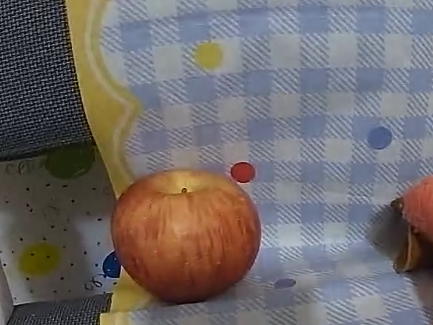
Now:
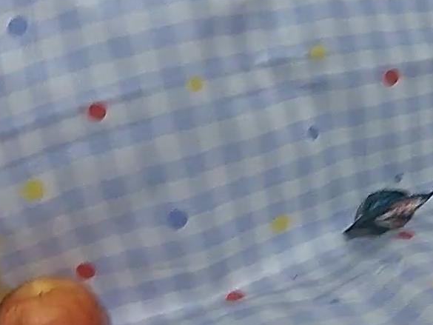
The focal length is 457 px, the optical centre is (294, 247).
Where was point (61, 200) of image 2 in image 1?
[241, 79]
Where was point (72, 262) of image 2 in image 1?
[230, 158]
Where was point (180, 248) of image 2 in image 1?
[370, 173]
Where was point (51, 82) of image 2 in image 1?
out of view
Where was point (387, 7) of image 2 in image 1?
out of view
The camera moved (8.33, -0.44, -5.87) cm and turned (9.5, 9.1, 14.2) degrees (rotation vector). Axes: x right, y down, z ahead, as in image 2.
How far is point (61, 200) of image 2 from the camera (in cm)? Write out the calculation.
Same point in image 1: (241, 79)
Lens distortion: too large to triangulate
Estimated depth: about 29.2 cm
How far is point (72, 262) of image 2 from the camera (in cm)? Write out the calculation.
Same point in image 1: (230, 158)
Lens distortion: too large to triangulate
Estimated depth: about 31.9 cm
